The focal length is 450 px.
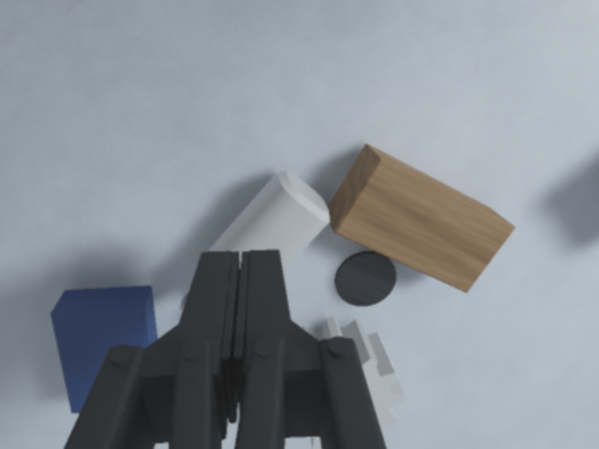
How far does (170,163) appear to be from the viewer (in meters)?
0.16

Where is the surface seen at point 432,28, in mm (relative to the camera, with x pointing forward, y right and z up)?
(149, 46, 67)

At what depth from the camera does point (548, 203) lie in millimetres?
186

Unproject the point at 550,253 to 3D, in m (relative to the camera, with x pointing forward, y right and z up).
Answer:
(0.197, 0.106, -0.011)

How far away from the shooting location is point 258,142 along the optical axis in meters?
0.16

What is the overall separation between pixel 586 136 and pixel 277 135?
119 mm

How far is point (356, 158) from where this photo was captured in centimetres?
16.7

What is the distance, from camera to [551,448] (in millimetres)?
252

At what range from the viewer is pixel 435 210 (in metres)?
0.16

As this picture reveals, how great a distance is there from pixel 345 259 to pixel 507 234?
0.06m

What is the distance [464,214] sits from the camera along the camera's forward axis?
0.16 metres

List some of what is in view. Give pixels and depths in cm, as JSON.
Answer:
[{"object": "block", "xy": [416, 219], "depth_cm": 16.0}, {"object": "charger", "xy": [277, 221], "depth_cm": 14.9}, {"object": "coin", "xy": [365, 278], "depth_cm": 18.9}]

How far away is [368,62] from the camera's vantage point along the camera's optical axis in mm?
151
